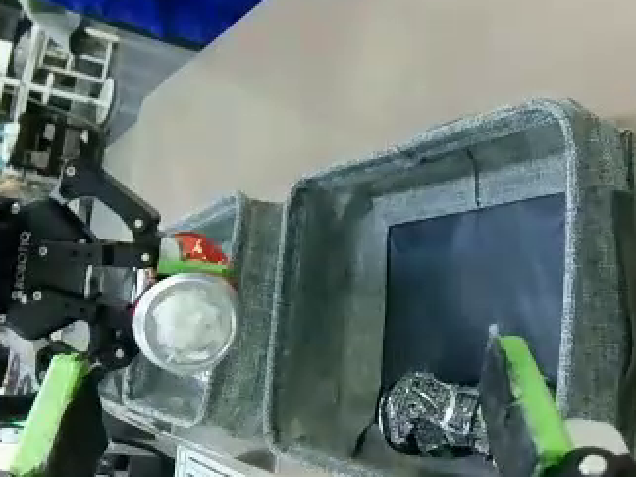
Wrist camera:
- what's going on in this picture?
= a black robot gripper is holding a red can with a silver end over a small grey fabric bin, next to a bigger bin with a dark flat panel and a crinkly black and silver item in it.
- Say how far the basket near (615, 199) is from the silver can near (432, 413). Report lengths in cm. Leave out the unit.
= 17.4
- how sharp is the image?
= a bit soft and grainy
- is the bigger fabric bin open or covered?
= open at the top
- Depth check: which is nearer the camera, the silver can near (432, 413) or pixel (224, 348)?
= pixel (224, 348)
